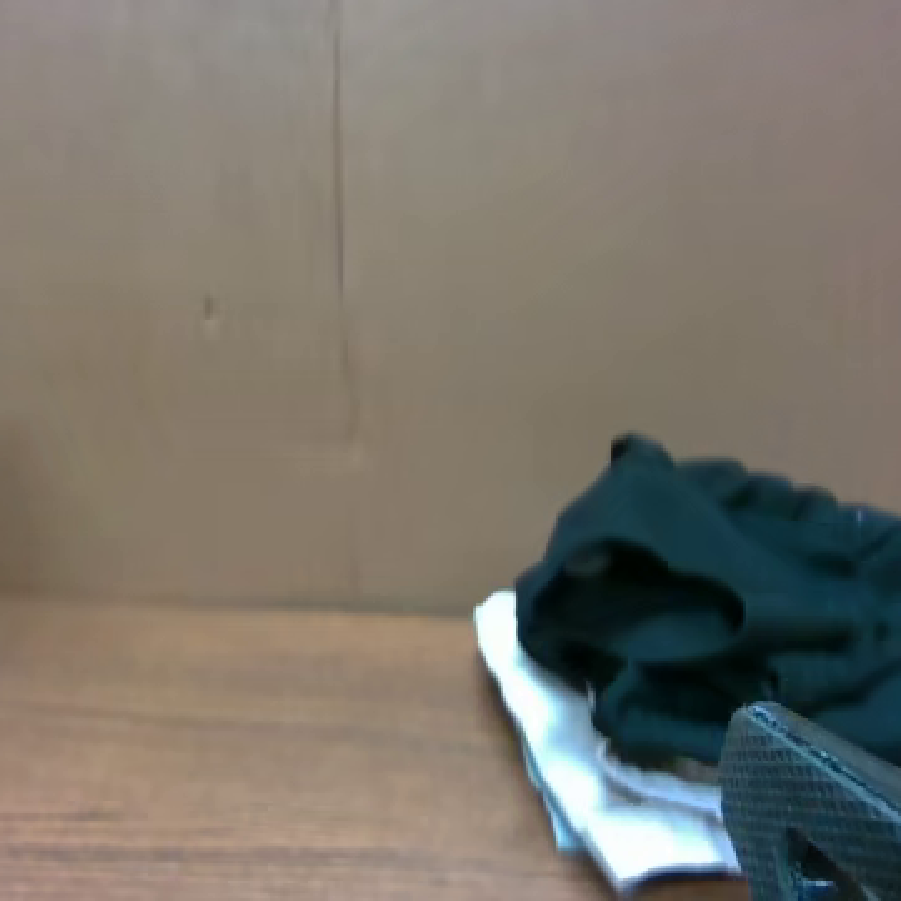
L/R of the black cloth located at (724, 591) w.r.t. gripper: right
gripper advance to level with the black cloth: 235 mm
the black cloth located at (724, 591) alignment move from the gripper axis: right by 172 mm, then down by 141 mm
